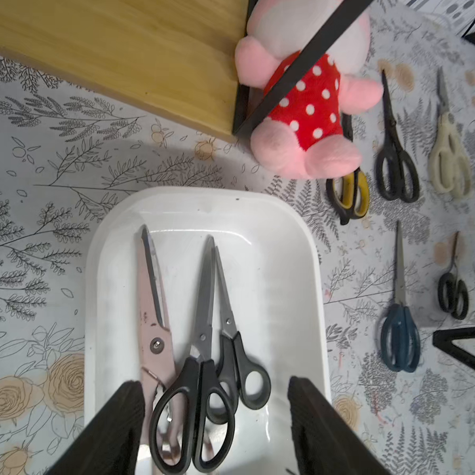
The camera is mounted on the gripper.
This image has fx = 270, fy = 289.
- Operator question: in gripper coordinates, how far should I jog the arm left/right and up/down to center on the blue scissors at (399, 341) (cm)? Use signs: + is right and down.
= +22.5, +15.9
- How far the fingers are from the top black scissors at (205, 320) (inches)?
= 5.3
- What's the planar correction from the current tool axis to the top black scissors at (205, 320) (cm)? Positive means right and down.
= -0.6, +7.4
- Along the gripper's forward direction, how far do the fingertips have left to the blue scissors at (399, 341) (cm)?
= 17.2
